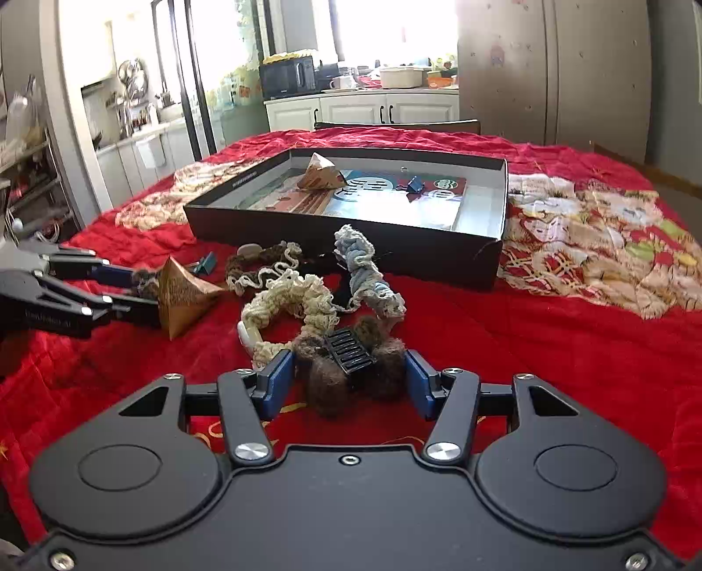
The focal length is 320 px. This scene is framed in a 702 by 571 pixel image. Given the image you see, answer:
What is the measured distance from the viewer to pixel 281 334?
0.199 m

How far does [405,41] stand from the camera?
1787 millimetres

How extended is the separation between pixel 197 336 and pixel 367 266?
0.126 m

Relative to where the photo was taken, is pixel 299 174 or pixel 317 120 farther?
pixel 317 120

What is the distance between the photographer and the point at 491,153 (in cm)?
50.1

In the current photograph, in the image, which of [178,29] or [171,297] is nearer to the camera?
[171,297]

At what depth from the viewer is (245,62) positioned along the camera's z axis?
1907 mm

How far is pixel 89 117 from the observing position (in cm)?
257.2

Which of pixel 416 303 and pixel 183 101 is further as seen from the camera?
pixel 183 101

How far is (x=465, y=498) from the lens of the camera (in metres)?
0.043

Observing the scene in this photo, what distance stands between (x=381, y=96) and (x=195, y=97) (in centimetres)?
112.4

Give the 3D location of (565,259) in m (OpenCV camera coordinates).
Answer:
(0.180, -0.014, 0.229)

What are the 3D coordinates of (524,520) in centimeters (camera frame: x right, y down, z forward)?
(2.7, 3.7, 3.4)

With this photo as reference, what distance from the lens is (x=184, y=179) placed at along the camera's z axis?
56.1cm

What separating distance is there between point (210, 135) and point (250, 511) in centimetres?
216.2

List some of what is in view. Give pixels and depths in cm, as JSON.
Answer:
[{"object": "black box", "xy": [311, 233], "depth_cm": 25.9}]

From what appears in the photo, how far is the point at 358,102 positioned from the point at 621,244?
182.4 cm

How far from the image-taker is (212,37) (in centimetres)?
160.8
